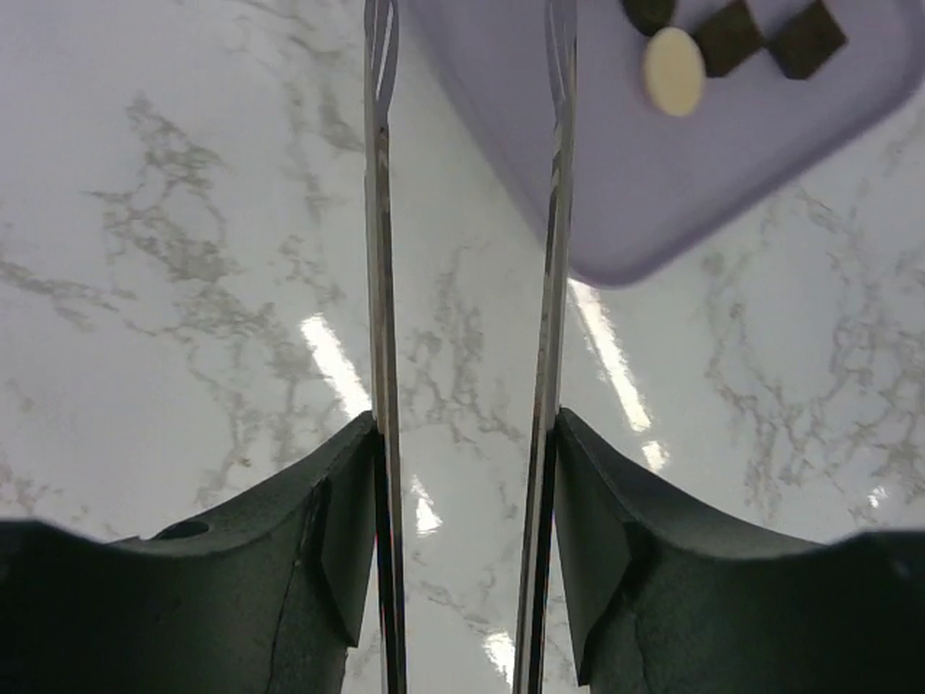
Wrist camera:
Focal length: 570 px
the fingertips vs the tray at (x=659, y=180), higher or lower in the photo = Lower.
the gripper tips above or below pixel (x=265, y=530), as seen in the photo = Above.
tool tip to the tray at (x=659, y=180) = 8.2 in.
